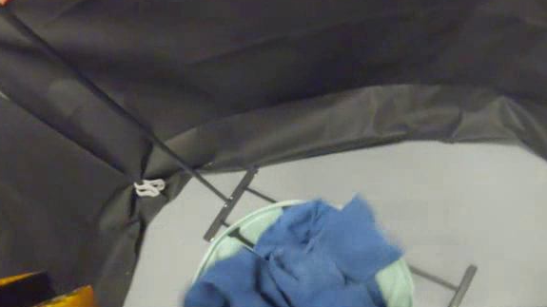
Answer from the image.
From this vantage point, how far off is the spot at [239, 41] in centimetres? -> 67.9 centimetres
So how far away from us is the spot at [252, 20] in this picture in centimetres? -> 64.2 centimetres
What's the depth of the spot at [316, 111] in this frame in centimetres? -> 97.2 centimetres
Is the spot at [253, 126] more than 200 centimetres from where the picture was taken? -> No
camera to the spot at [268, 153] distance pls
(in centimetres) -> 103.4 centimetres
